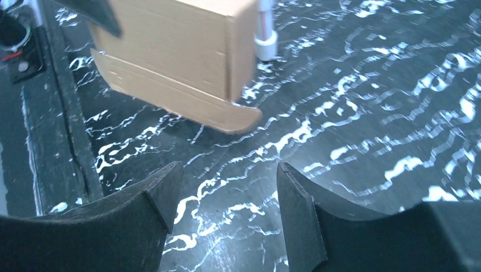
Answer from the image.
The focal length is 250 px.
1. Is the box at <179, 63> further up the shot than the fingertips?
Yep
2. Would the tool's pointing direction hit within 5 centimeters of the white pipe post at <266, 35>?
Nope
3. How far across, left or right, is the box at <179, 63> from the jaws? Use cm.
left by 5.3
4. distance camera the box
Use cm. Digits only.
24.9
